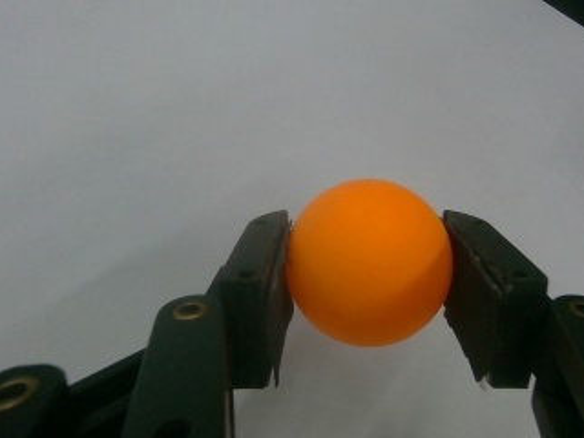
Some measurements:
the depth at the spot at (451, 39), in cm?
27.3 centimetres.
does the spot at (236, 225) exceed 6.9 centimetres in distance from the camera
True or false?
True.
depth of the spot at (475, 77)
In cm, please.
25.2 centimetres.
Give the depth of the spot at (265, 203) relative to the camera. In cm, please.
16.5 centimetres.
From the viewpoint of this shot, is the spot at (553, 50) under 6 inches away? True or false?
False.
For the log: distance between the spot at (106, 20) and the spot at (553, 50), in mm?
318 millimetres.
